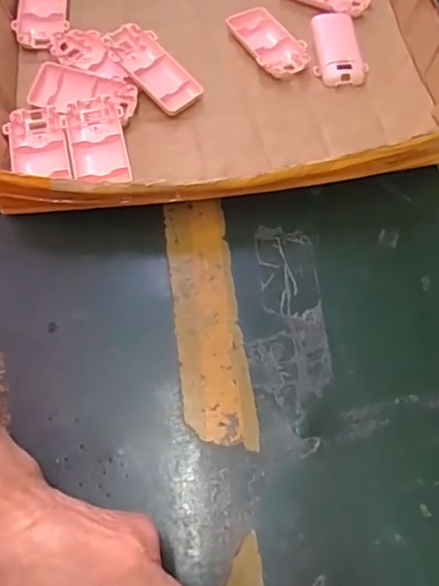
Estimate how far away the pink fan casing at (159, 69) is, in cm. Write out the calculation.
Opposite edges: (118, 28), (188, 107)
Actual span ≈ 9.6 cm
Apparent span = √((188 − 118)² + (107 − 28)²) = 106 px
Focal length ≈ 550 px
Depth = focal length × actual span ÷ apparent span = 550 × 9.6 ÷ 106 = 49.8 cm
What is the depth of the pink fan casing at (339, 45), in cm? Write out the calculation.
Opposite edges: (337, 12), (337, 86)
Actual span ≈ 7.3 cm
Apparent span = 86 − 12 = 74 px
Depth = focal length × actual span ÷ apparent span = 550 × 7.3 ÷ 74 = 54.3 cm
